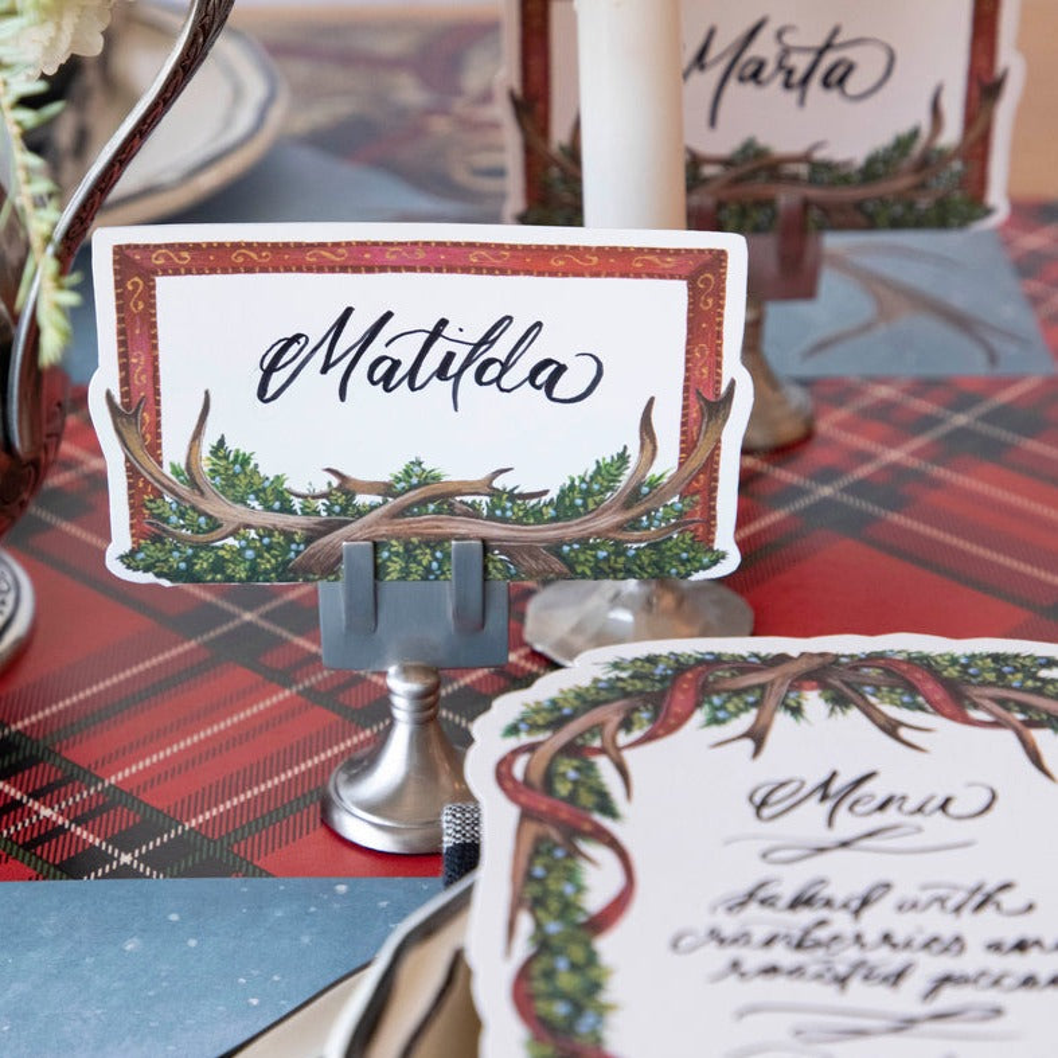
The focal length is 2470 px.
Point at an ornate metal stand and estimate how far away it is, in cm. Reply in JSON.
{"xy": [410, 659], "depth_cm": 32.1}
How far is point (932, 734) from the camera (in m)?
0.283
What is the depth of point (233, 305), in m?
0.305
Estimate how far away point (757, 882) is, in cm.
26.4
